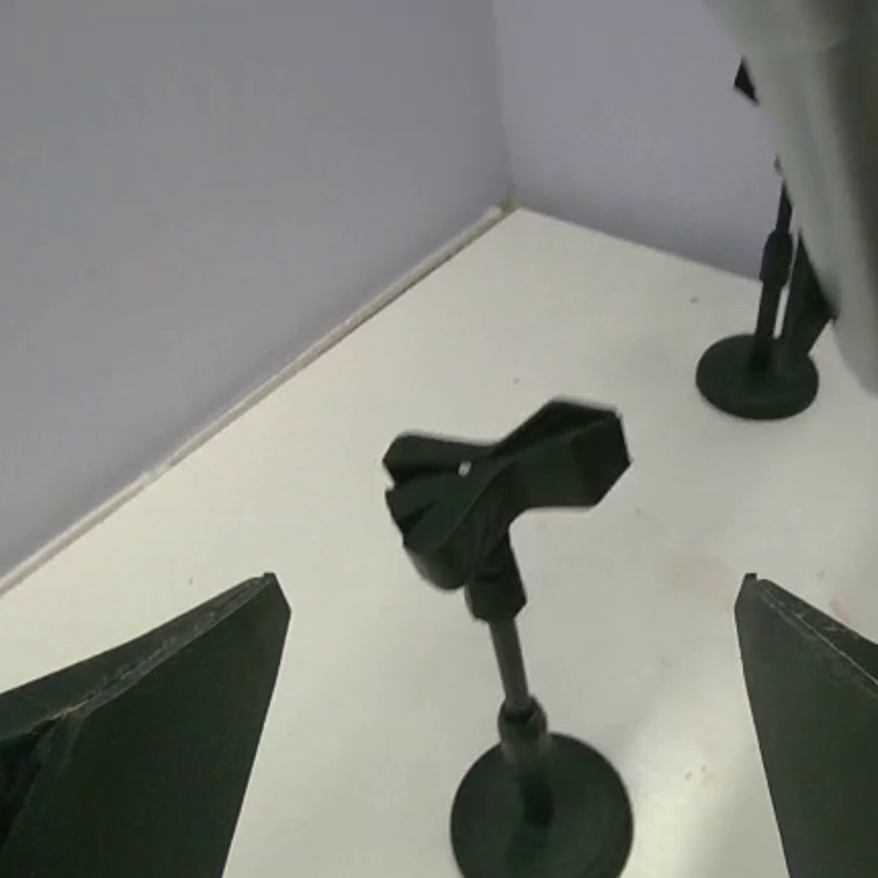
Q: I need to know whether the round-base stand at (541, 870) is less than 300 millimeters from the hand's fingertips.
A: no
